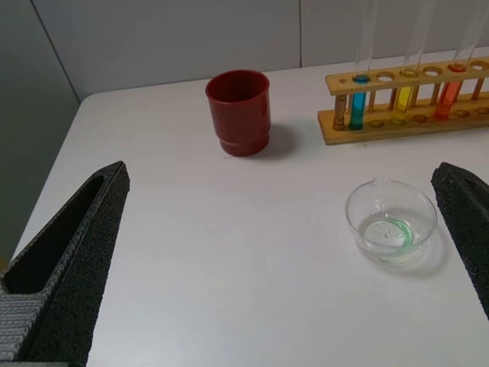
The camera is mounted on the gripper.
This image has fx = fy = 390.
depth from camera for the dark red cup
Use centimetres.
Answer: about 53.8cm
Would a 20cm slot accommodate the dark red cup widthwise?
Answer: yes
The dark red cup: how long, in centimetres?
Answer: about 11.5cm
